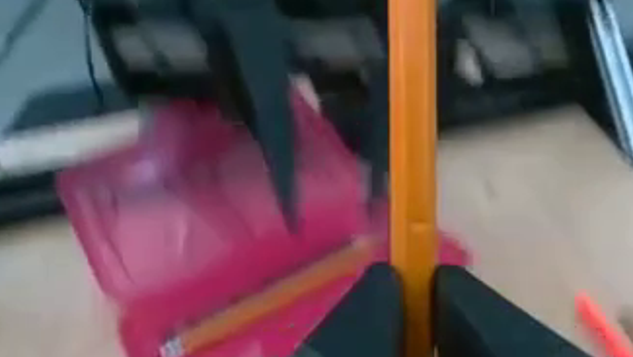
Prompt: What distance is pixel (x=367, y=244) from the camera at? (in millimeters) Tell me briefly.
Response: Depth: 476 mm.

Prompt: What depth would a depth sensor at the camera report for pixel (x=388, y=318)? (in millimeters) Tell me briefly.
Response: That's 83 mm.

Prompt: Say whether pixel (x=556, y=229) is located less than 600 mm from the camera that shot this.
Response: yes

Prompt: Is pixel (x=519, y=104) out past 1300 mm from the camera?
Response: no

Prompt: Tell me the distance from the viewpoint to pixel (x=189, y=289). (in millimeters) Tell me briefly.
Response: 455 mm.

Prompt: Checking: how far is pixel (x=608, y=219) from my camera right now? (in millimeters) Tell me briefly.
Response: Around 467 mm.

